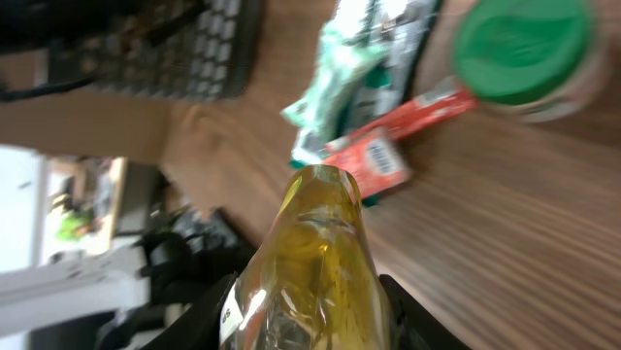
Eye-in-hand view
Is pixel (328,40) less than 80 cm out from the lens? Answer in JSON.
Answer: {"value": true}
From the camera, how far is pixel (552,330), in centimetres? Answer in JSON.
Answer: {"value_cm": 21.6}
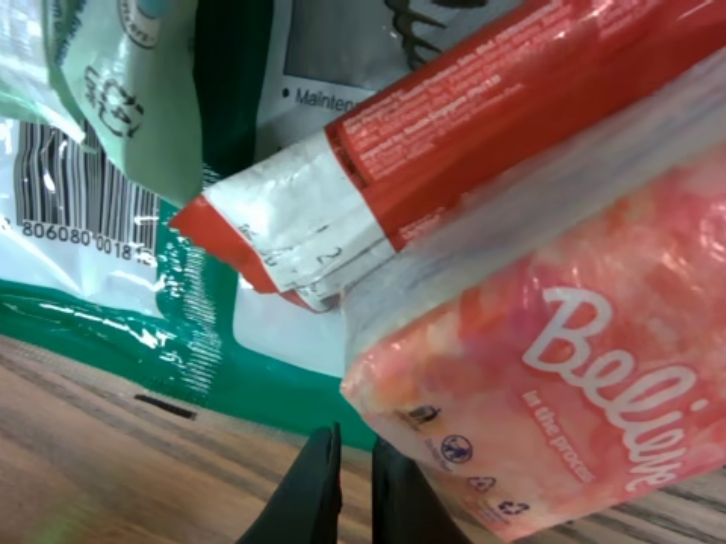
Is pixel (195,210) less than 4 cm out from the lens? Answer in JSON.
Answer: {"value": false}
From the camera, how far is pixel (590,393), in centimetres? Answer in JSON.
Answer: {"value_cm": 6.1}
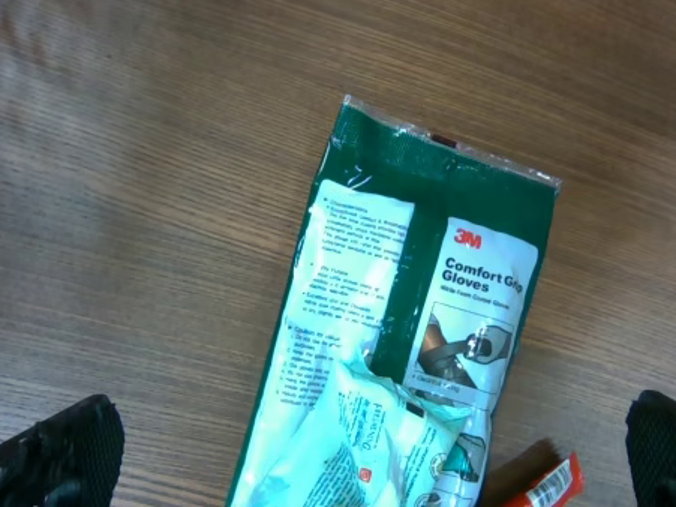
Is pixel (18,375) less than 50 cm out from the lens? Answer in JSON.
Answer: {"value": true}
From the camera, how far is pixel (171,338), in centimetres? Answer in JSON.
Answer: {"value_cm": 25.3}
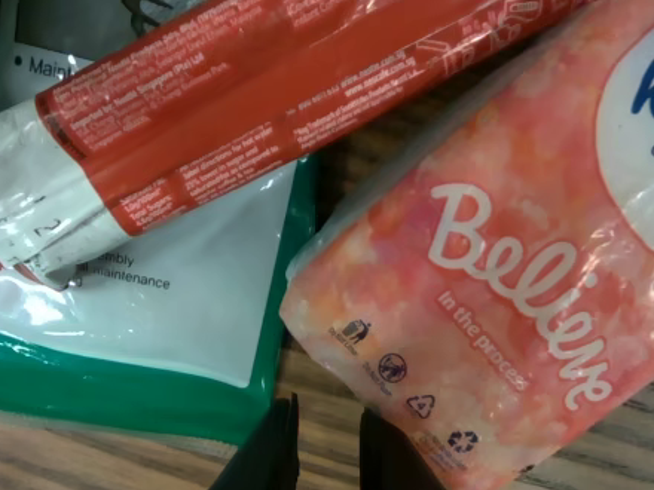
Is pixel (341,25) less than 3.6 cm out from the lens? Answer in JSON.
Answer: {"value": false}
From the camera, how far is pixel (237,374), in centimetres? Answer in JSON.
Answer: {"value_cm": 10.6}
